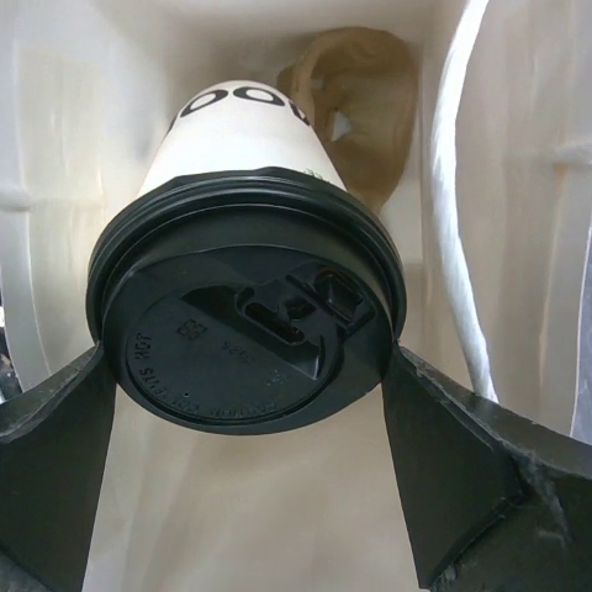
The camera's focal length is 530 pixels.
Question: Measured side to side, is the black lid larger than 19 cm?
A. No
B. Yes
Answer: A

